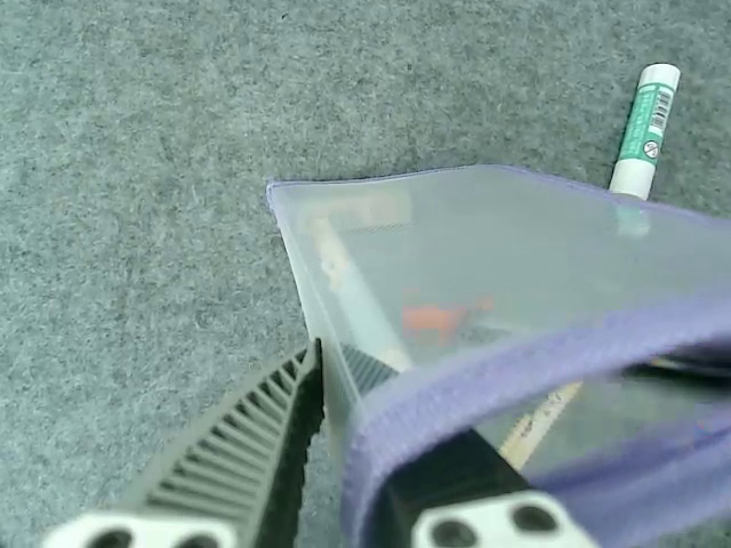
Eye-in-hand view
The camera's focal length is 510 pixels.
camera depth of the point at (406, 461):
3.6 in
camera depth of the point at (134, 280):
10.5 in
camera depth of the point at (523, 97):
11.8 in
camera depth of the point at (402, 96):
11.6 in
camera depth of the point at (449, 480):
3.5 in
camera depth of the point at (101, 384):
10.2 in
